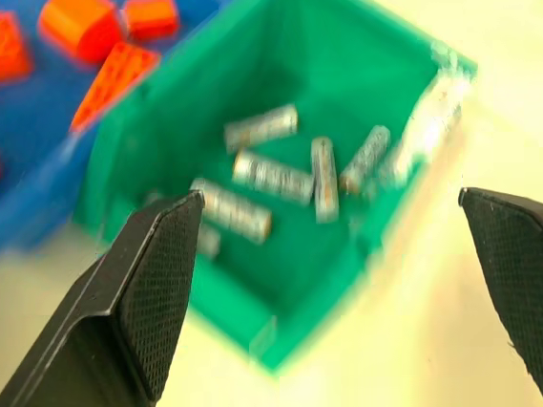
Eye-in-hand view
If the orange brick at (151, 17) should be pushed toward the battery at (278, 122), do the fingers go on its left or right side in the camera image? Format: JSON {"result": "left"}
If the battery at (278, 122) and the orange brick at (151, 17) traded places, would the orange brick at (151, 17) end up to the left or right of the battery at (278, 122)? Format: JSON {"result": "right"}
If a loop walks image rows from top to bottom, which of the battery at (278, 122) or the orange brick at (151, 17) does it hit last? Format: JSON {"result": "the battery"}
